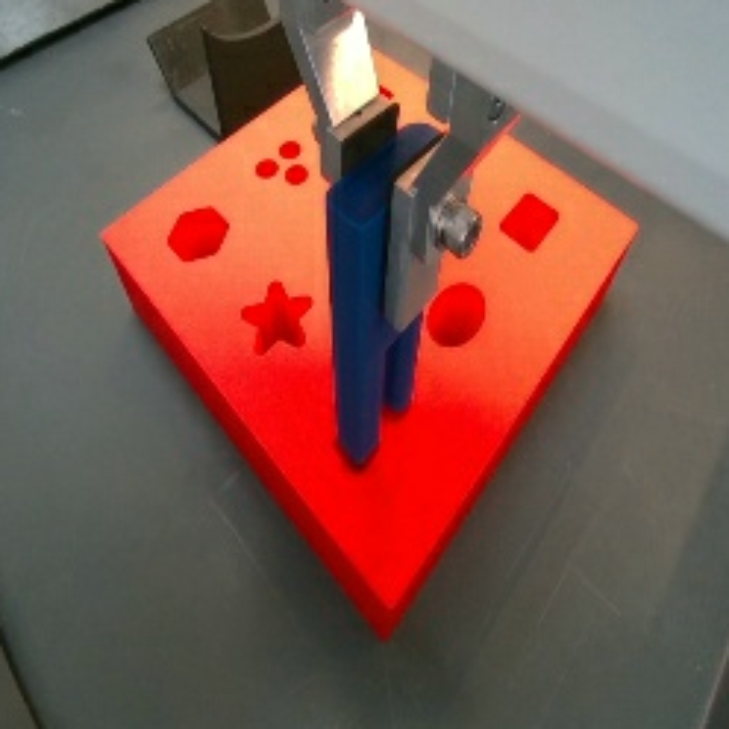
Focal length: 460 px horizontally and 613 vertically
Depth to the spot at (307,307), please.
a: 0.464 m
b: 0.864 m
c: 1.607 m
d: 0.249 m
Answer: d
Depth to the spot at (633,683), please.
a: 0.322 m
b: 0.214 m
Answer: b
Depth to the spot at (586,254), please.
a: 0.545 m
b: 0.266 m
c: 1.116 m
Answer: b
